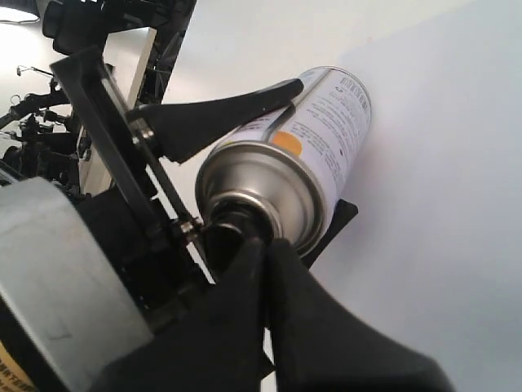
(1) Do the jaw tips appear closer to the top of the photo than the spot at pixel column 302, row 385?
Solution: Yes.
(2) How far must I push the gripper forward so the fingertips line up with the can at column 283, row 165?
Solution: About 30 mm.
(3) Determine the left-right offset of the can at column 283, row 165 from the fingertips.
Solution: Right: 7 mm.
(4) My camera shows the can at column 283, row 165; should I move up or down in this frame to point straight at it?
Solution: Up.
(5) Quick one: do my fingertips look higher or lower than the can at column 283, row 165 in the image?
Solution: Lower.
